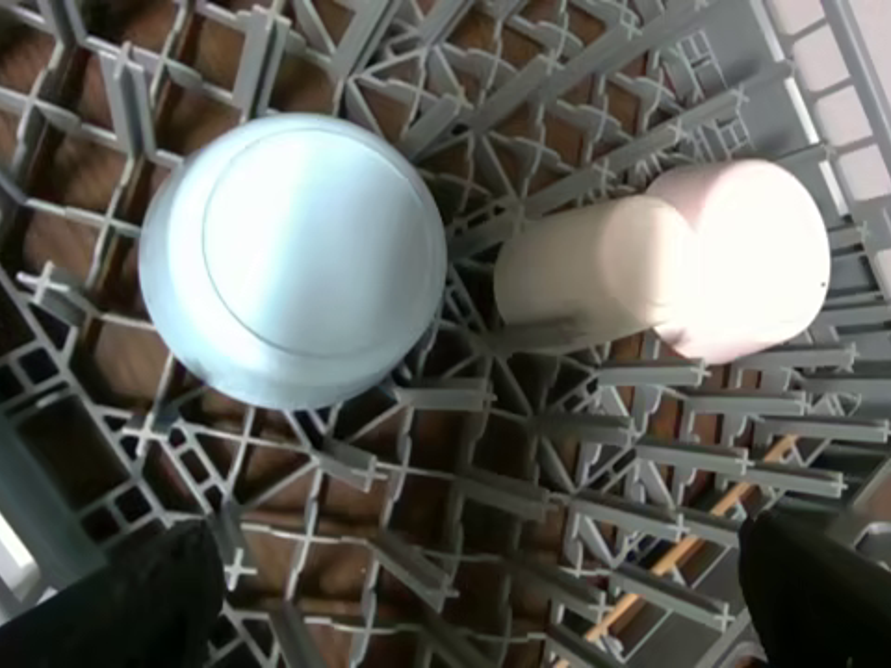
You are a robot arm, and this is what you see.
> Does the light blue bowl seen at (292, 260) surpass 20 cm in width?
no
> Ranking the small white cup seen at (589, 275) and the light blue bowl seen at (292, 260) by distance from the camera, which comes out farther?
the small white cup
